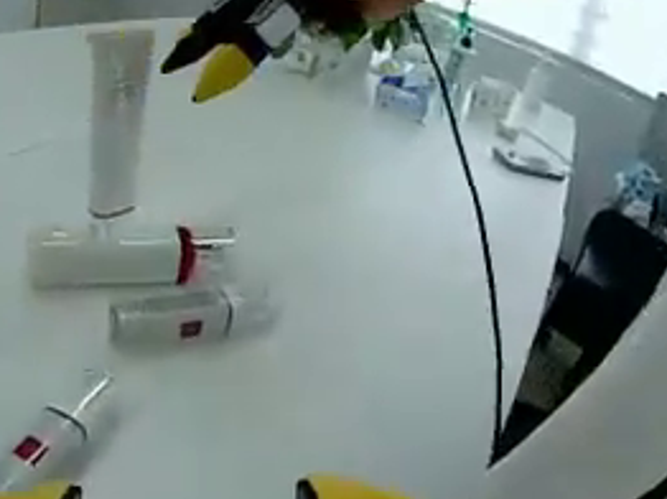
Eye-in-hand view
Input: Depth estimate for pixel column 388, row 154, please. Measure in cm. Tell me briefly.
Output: 82.6 centimeters or so.
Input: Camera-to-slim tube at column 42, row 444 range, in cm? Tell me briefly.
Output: 23.2 centimeters or so.
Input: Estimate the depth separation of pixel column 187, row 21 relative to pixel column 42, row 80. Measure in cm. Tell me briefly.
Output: Roughly 65.4 centimeters farther from the camera.
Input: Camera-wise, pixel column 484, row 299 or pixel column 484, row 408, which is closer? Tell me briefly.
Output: Pixel column 484, row 408, I think.
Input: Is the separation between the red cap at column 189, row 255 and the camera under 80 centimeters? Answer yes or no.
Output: Yes
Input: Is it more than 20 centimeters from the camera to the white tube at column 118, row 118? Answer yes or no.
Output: Yes
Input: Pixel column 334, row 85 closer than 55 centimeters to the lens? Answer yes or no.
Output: No
